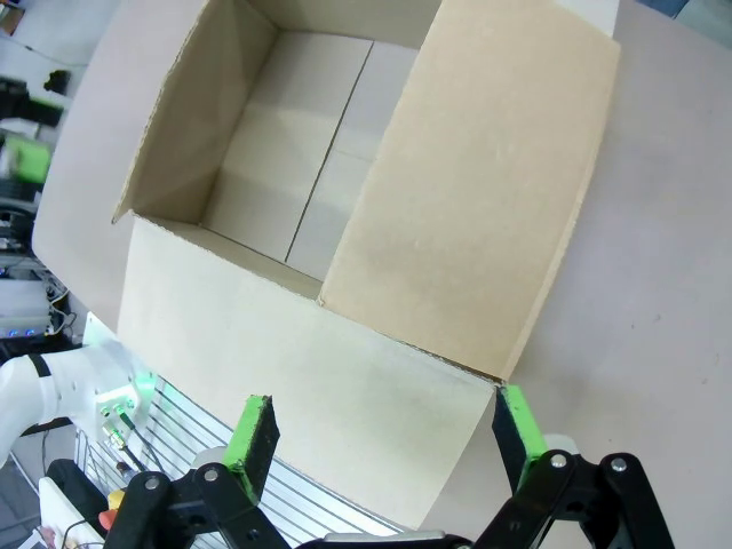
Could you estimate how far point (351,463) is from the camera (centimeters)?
28 cm
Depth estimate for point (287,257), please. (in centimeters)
40 cm
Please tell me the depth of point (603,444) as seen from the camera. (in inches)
12 in
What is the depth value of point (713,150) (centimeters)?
27 cm
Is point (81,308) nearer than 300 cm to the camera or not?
yes
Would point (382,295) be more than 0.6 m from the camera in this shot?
no
